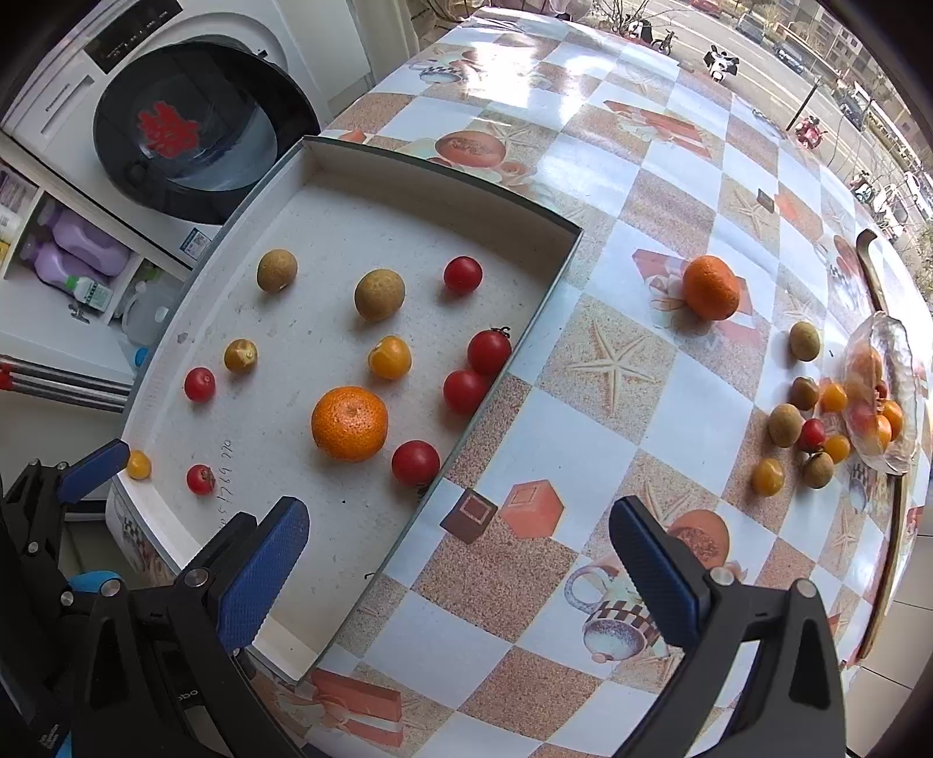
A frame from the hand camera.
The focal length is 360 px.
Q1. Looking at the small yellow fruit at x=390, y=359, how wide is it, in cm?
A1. 2.0 centimeters

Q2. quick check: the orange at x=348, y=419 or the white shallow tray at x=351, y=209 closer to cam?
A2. the orange

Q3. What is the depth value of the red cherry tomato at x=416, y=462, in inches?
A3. 6.4 inches

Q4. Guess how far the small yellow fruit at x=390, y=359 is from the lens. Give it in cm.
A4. 17.2 centimeters

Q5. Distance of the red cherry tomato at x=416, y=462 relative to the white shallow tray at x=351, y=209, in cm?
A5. 17.5 centimeters

